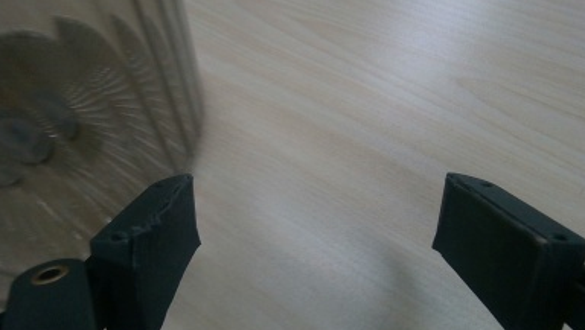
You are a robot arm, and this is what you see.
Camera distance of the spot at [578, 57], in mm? ~177mm
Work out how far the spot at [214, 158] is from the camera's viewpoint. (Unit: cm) ~14.3cm
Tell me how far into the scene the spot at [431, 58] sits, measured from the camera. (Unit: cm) ~17.6cm
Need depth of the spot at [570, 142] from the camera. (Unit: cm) ~14.8cm
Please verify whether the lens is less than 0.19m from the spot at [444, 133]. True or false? true
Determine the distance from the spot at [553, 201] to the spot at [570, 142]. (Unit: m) ~0.035m
